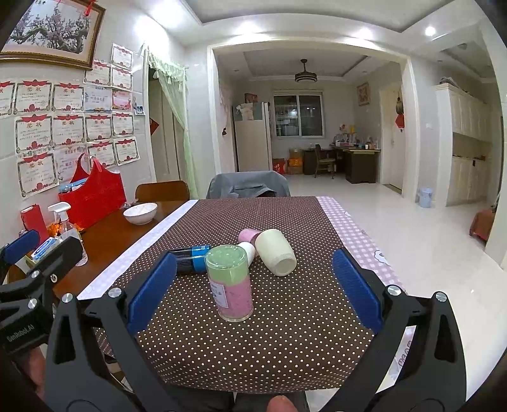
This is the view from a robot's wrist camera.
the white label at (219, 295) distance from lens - 27.8 centimeters.
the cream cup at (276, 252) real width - 7.0 centimeters.
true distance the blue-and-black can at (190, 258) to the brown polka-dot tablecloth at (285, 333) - 25.9 centimeters.
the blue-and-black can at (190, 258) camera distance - 41.0 centimeters.
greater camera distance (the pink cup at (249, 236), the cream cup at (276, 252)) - The pink cup.
